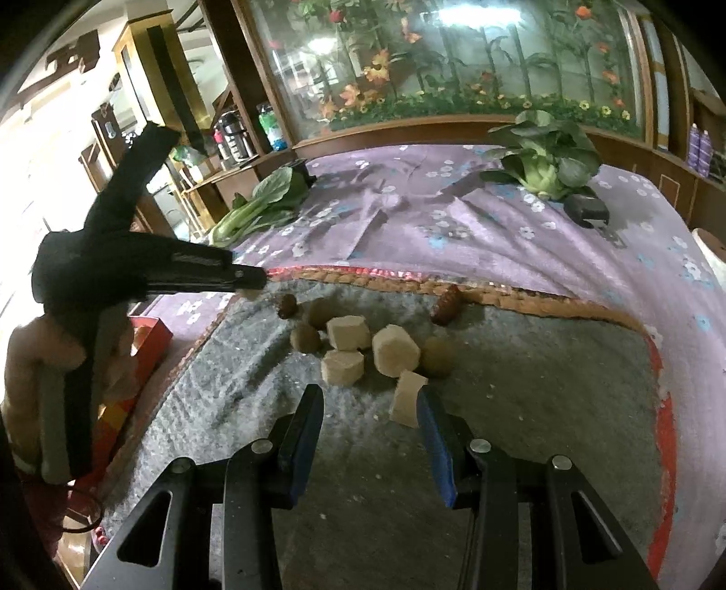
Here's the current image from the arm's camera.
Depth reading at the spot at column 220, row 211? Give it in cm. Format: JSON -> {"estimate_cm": 193.9}
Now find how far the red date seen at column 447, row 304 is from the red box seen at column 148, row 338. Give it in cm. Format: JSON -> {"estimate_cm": 31.1}
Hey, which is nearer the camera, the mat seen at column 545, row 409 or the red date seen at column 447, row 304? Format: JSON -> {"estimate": "mat"}
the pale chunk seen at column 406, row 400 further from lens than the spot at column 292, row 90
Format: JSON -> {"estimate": false}
